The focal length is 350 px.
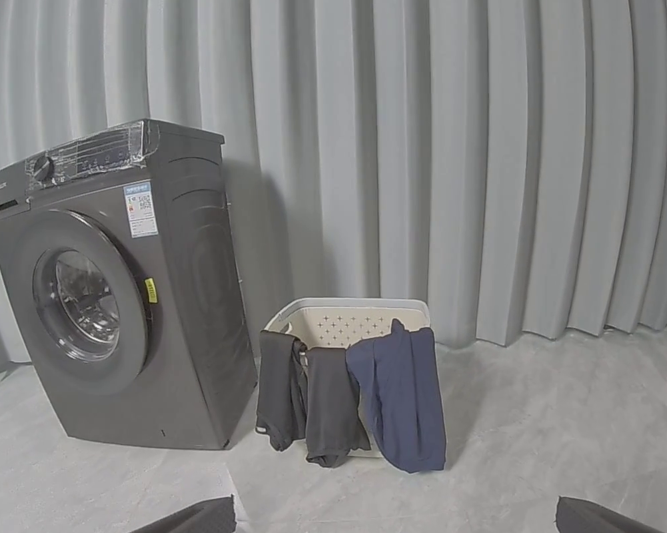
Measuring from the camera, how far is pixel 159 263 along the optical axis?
729mm

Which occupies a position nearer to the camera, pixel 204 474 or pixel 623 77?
pixel 204 474

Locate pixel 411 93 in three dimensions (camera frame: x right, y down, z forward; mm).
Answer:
(234, -566, 1068)

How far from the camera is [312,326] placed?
998mm

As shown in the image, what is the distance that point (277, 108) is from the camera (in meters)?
1.117

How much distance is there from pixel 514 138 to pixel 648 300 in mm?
1025

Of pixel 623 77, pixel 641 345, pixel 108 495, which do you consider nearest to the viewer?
pixel 108 495

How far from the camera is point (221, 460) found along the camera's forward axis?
0.837 m

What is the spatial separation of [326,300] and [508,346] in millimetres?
819

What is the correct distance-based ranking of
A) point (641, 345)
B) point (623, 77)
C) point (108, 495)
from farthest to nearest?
point (641, 345)
point (623, 77)
point (108, 495)

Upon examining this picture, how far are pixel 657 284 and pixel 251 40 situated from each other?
1942 mm

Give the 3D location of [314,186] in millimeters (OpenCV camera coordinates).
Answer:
(-70, -280, 1235)

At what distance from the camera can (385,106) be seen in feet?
3.710

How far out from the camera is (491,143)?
45.05 inches

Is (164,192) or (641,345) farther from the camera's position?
(641,345)

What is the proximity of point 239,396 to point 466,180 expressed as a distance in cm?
102.3

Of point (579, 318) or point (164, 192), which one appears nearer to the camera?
point (164, 192)

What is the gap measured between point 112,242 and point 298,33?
2.893 feet

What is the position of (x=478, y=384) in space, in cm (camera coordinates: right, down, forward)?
(48.4, 39.0, 105.8)

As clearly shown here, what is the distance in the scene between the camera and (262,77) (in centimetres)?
113.6

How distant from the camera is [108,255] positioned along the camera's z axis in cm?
69.5

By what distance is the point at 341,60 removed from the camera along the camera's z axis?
1079 millimetres

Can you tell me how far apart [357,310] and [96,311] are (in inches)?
28.97
